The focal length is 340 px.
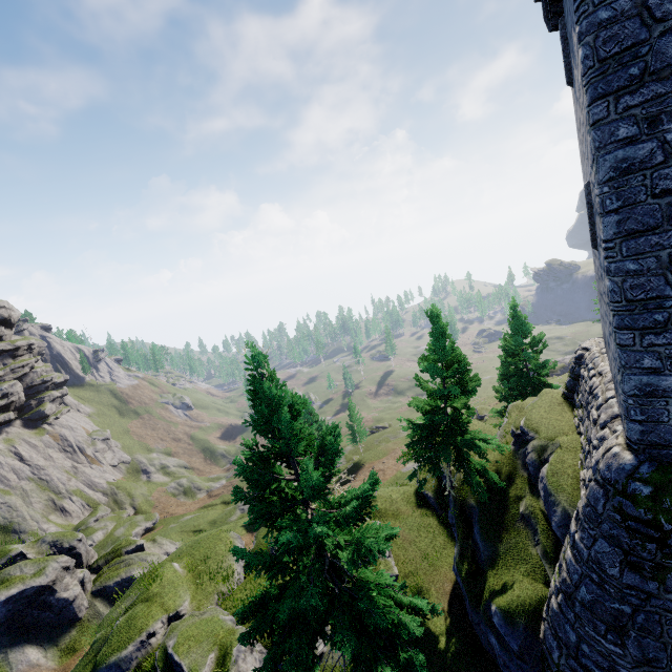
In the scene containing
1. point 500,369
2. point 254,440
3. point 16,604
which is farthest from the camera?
point 500,369

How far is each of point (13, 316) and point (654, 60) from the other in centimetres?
8738

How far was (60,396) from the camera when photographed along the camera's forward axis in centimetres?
6781

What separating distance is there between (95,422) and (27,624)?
6172 centimetres

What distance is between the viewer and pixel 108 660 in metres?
13.3

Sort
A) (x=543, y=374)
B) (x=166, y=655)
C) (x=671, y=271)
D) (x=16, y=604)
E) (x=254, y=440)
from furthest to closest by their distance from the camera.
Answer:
(x=543, y=374)
(x=16, y=604)
(x=166, y=655)
(x=254, y=440)
(x=671, y=271)

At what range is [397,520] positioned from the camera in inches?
798

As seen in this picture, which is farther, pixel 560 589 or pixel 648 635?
pixel 560 589

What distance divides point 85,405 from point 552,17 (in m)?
95.5

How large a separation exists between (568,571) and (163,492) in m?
71.1

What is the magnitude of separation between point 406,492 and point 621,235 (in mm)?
20081

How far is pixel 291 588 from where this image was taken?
804cm

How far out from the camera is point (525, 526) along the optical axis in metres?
13.5

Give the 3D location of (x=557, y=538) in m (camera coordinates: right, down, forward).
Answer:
(8.14, 7.44, 12.37)

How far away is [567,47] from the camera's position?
11258 millimetres

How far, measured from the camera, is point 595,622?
8.54m

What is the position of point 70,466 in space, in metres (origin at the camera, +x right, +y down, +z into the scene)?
(-46.46, 22.91, 58.88)

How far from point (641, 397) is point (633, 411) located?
1.37 feet

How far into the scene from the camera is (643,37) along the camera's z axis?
6.35 meters

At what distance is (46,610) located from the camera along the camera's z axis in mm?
21641

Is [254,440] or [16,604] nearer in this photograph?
[254,440]

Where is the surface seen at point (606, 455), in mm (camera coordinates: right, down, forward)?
(7028, 3098, 8734)

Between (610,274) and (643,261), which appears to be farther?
(610,274)
